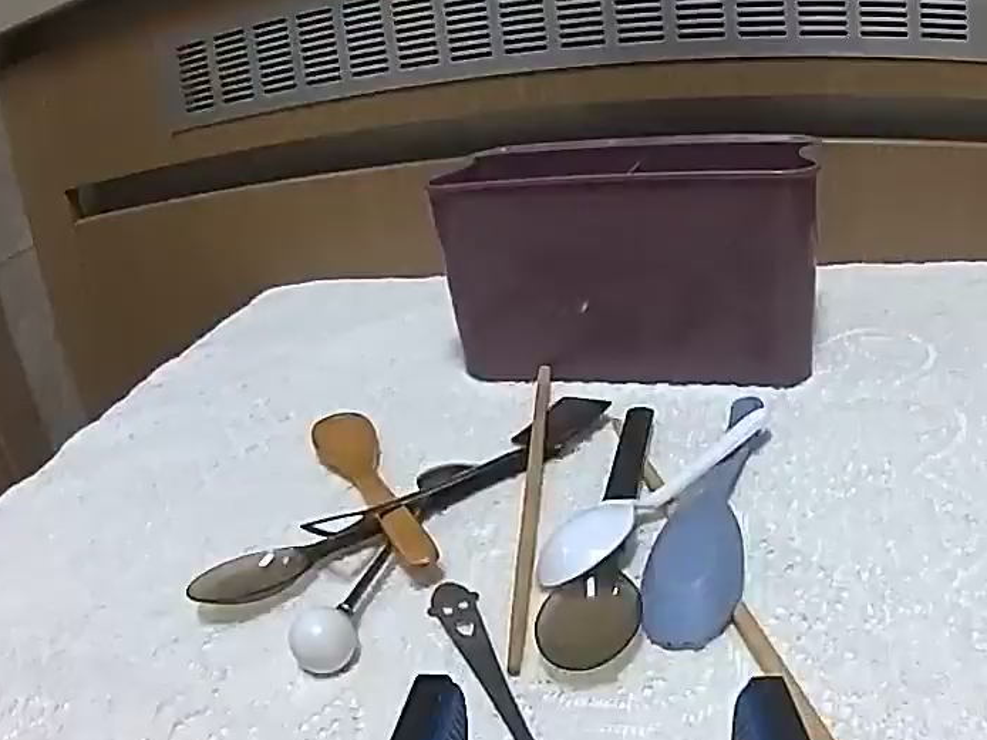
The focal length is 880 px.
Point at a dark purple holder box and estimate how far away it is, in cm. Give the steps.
Pixel: (596, 256)
Opposite edges: (444, 255), (814, 262)
Size in the image = √((814 - 444)² + (262 - 255)²) = 370 px
Actual size ≈ 17.6 cm
Distance = focal length · actual size / size in the image = 880 · 17.6 / 370 = 41.9 cm
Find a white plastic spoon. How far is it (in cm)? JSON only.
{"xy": [596, 532], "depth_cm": 29.5}
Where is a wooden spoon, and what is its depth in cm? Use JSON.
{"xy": [343, 443], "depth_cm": 38.7}
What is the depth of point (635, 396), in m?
0.42
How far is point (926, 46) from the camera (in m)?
0.46
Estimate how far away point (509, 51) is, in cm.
51.4
